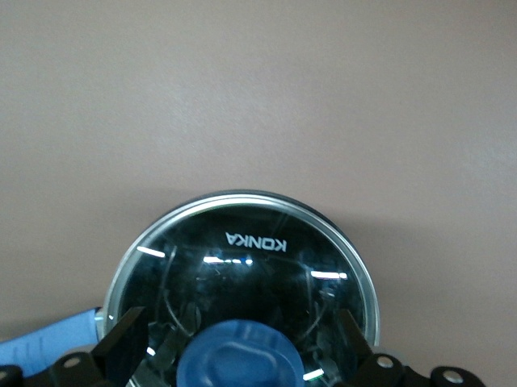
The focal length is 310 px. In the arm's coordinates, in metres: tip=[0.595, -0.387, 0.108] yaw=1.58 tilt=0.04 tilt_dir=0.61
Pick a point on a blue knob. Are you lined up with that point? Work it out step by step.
Blue knob: at (237, 363)
Spot straight below the gripper: (241, 315)
Gap right in the image: about -0.001 m
Gap up in the image: about -0.014 m
Image right, in the arm's axes = (cos(yaw), sin(yaw)) = (cos(1.58), sin(1.58)) = (-0.009, 1.000)
Image up, in the arm's axes = (-sin(yaw), cos(yaw)) = (-1.000, -0.009)
Move = gap right * image right + gap up * image up = -0.001 * (-0.009, 1.000) + (-0.014) * (-1.000, -0.009) = (0.014, -0.001) m
Target = tip + move = (0.595, -0.387) + (0.014, -0.001) = (0.609, -0.388) m
Distance to move = sqrt(0.014^2 + (-0.001)^2) = 0.014 m
Lined up (within 0.02 m)? 0.014 < 0.02, so yes
